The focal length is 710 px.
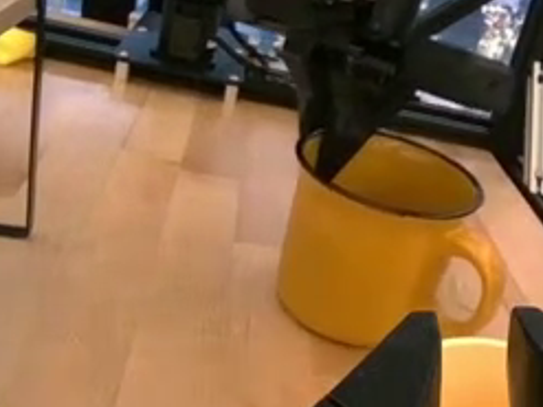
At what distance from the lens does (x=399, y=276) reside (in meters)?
0.395

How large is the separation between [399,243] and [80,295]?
0.179m

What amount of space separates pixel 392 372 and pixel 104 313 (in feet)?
1.136

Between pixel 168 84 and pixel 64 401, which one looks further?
pixel 168 84

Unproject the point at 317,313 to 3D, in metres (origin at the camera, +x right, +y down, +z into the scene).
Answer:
(0.028, 0.065, 0.419)

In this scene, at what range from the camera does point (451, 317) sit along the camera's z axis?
16.23 inches

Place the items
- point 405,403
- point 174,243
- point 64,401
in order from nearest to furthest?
1. point 405,403
2. point 64,401
3. point 174,243

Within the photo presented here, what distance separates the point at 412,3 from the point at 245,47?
1.362ft

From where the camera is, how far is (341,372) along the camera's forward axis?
1.296 feet

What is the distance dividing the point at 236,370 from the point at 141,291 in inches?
3.30

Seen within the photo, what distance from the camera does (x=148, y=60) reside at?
76.1cm

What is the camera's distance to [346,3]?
371mm

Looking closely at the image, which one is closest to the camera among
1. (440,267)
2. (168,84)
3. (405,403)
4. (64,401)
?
(405,403)

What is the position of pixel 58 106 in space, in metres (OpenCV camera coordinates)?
(-0.179, -0.083, 0.661)

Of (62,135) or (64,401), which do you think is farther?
(62,135)

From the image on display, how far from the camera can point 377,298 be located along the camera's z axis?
1.319 feet

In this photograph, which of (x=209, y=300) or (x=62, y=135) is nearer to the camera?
(x=209, y=300)

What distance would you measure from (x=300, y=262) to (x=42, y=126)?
29.2 cm

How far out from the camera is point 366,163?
45.1cm

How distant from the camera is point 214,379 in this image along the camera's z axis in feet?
1.224

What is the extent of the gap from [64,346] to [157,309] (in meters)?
0.058

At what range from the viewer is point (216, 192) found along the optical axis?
1.865 feet

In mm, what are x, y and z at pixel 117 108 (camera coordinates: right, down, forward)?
(-134, -85, 685)
